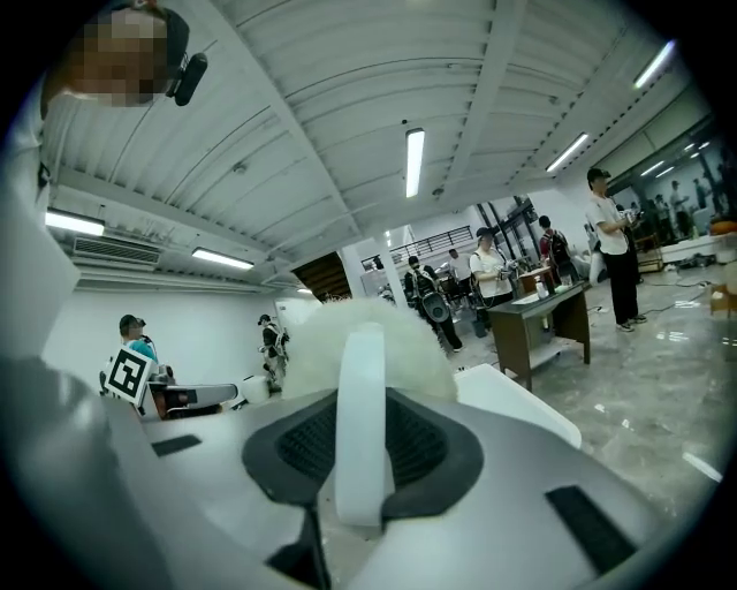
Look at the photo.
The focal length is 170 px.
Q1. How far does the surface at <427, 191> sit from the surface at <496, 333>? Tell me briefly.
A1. About 2.77 m, straight-line.

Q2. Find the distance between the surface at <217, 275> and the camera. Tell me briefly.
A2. About 2.84 m.

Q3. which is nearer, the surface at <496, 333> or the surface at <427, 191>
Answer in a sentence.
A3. That would be the surface at <496, 333>.

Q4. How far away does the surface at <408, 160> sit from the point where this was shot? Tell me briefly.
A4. Approximately 1.56 m.

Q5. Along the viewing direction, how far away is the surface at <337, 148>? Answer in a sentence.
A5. The surface at <337, 148> sits about 1.45 m away.

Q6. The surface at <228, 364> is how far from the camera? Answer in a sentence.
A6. The depth is 2.77 m.

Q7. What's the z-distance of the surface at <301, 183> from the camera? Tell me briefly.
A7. 1.80 m from the camera.

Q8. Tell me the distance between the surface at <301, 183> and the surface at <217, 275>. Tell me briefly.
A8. roughly 2.69 m

